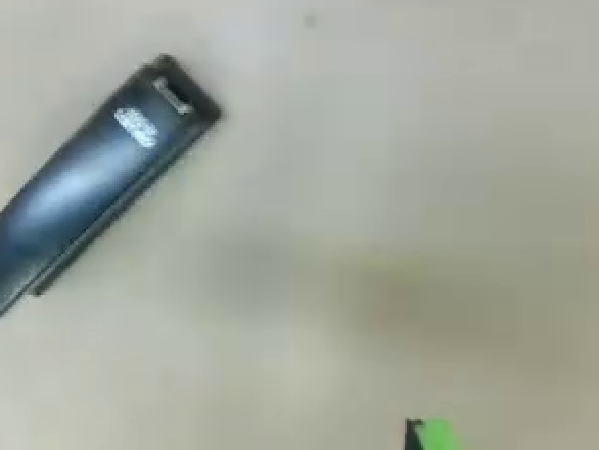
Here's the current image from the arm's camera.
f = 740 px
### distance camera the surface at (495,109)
Around 26 centimeters

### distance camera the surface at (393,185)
Around 27 centimeters

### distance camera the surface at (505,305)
Around 28 centimeters

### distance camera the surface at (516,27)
Around 25 centimeters

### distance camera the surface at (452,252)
Around 28 centimeters

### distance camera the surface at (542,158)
Around 26 centimeters

